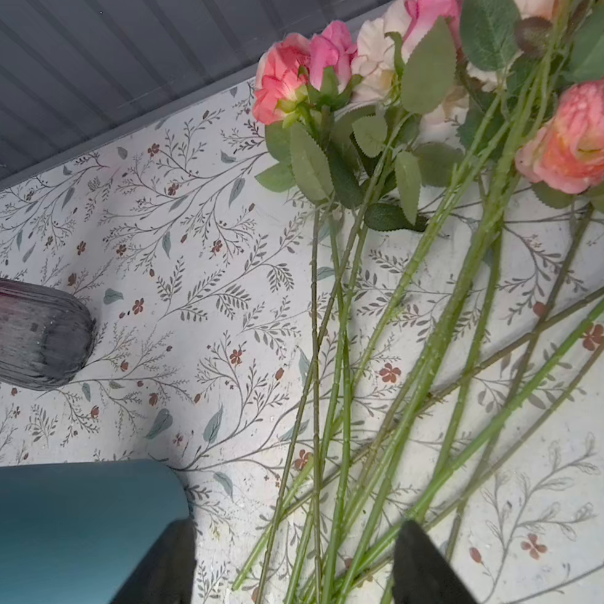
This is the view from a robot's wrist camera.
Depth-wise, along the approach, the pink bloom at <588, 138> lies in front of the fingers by 202 millimetres.
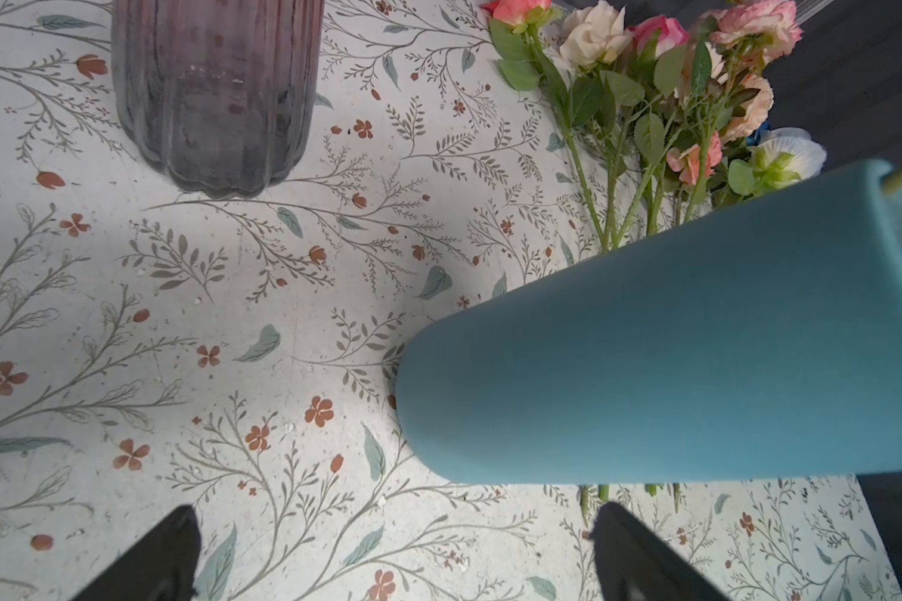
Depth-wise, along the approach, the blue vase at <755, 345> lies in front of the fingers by 19 millimetres.
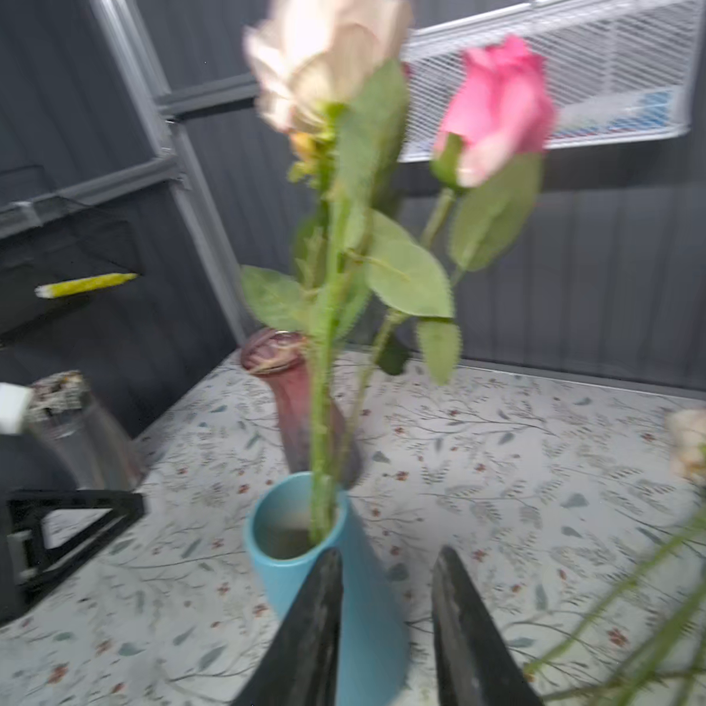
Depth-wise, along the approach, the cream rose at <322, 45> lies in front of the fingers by 135 millimetres.
